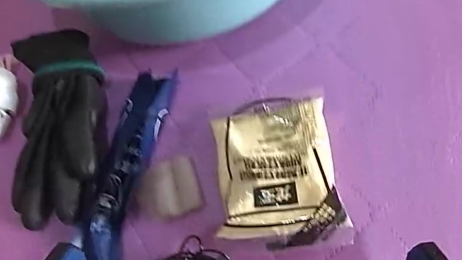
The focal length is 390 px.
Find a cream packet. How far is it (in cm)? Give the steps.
Position in the image: (278, 167)
Edge pixels: (217, 171), (333, 166)
Size in pixels = √((333 - 217)² + (171 - 166)²) = 116 px
Physical size ≈ 6.9 cm
Depth = focal length × physical size / size in pixels = 390 × 6.9 / 116 = 23.2 cm
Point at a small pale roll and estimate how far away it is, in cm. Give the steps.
Position in the image: (171, 189)
Edge pixels: (138, 198), (197, 180)
Size in pixels = √((197 - 138)² + (198 - 180)²) = 62 px
Physical size ≈ 3.8 cm
Depth = focal length × physical size / size in pixels = 390 × 3.8 / 62 = 23.9 cm
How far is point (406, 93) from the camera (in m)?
0.250
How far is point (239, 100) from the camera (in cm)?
26.7
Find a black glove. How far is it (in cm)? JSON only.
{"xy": [61, 139], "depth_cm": 23.4}
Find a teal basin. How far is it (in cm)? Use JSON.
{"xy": [193, 13], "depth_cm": 24.5}
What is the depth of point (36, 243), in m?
0.232
